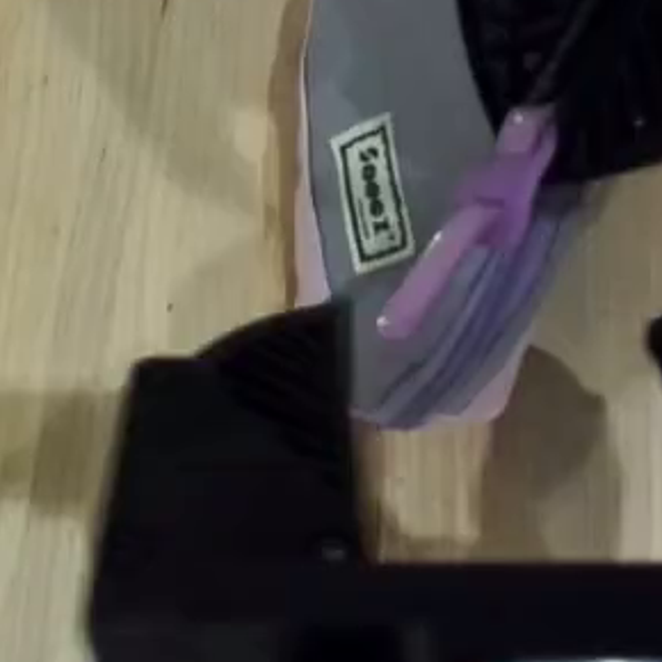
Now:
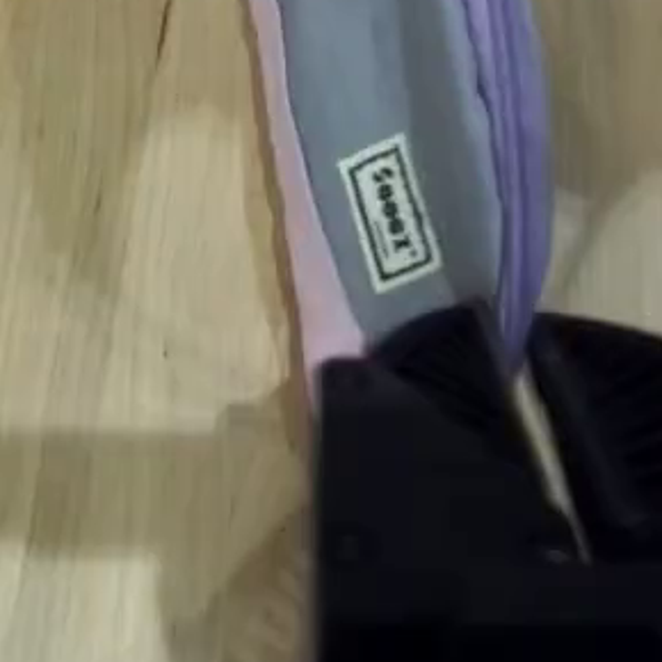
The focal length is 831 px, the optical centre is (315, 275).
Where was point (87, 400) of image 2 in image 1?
[91, 352]
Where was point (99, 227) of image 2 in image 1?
[103, 179]
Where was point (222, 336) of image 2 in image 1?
[227, 291]
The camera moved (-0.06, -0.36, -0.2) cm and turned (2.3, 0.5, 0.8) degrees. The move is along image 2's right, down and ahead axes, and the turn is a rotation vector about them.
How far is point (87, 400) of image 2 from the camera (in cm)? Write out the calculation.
Match in image 1: (91, 352)
Lens distortion: small
With the camera's turn undone = (91, 352) rotated by (-2.3, -0.5, -0.8) degrees = (83, 389)
Parallax in y = 389 - 400 = -11 px
Pixels from centre = 389 - 275 = 114 px
Depth = (focal length * move down - pixels from centre * move ahead) / parallax = (831 * (-0.36) - 114 * (-0.2)) / (-11) = (-299.16 - (-22.8)) / (-11) = -276.36 / (-11) = 25.1 cm
